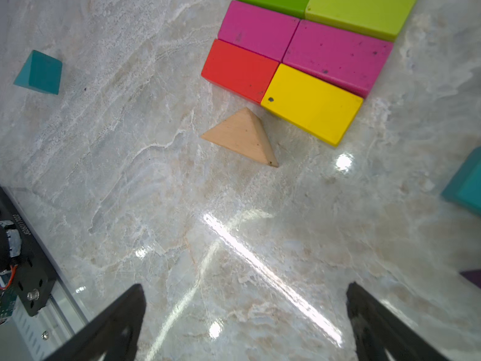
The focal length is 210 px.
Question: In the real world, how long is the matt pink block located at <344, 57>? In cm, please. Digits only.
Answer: 6

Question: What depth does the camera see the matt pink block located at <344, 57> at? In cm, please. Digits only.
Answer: 13

